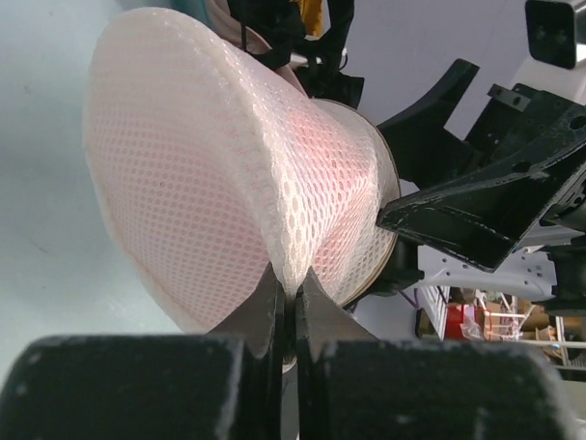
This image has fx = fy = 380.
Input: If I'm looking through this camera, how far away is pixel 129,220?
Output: about 19 cm
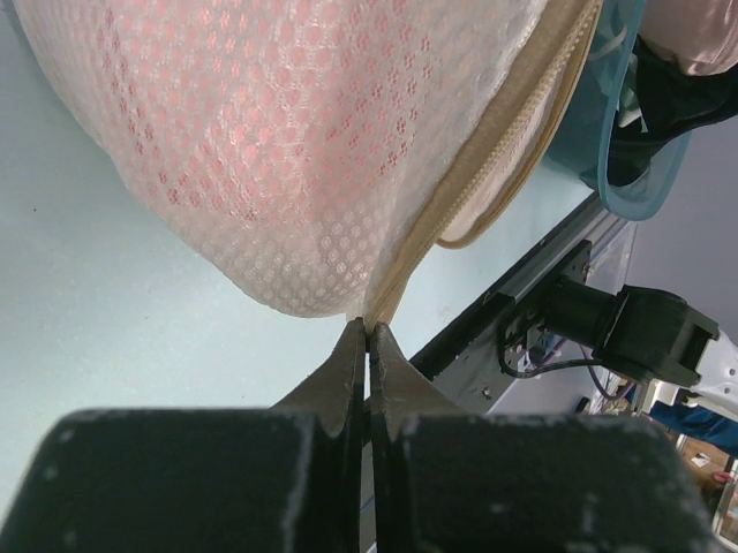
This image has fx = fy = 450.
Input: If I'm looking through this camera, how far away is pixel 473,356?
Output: about 42 cm
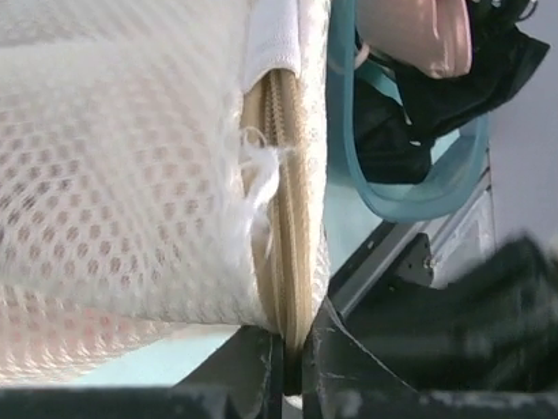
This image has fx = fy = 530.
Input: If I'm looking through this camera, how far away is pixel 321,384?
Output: about 8 cm
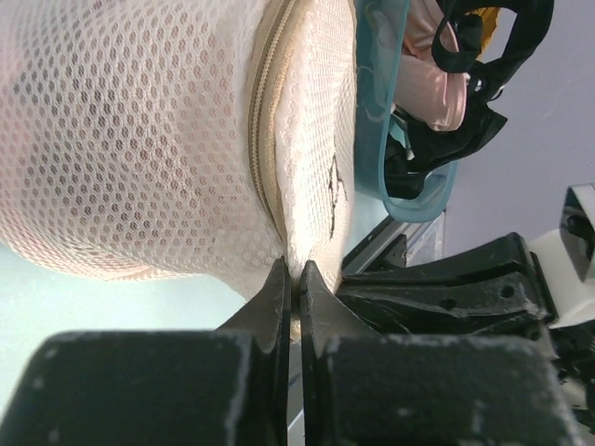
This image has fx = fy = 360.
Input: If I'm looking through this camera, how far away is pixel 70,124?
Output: about 14 cm
